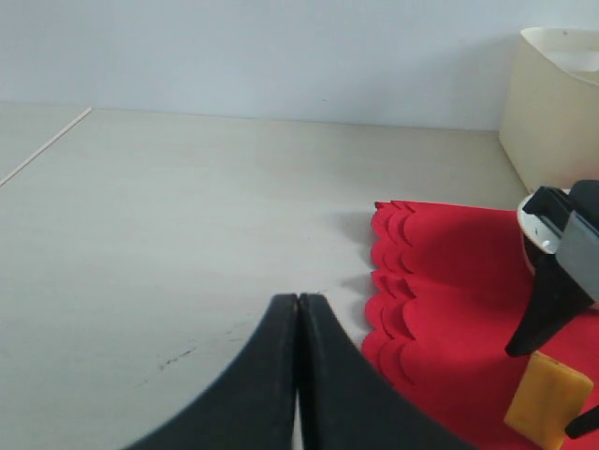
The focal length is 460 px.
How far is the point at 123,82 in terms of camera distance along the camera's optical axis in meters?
0.665

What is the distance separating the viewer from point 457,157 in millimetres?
594

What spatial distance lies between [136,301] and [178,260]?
5.5 cm

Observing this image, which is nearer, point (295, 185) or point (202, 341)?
point (202, 341)

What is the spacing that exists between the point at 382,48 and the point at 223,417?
1.989 ft

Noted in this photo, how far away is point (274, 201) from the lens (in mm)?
493

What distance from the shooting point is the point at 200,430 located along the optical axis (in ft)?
0.202

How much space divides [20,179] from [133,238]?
0.610 ft

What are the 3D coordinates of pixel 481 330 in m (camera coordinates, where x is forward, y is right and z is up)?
(0.340, 0.135, -0.092)

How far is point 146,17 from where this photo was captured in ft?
2.003

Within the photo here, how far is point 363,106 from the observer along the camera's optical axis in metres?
0.658

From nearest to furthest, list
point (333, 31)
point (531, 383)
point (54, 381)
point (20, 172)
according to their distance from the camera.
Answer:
point (531, 383) → point (54, 381) → point (20, 172) → point (333, 31)

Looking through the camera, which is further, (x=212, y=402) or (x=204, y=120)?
(x=204, y=120)

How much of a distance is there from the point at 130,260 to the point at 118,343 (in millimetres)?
93

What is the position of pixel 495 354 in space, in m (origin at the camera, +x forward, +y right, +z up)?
(0.322, 0.137, -0.104)

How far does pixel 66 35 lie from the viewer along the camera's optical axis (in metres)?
0.633

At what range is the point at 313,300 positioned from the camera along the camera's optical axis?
11.3 centimetres
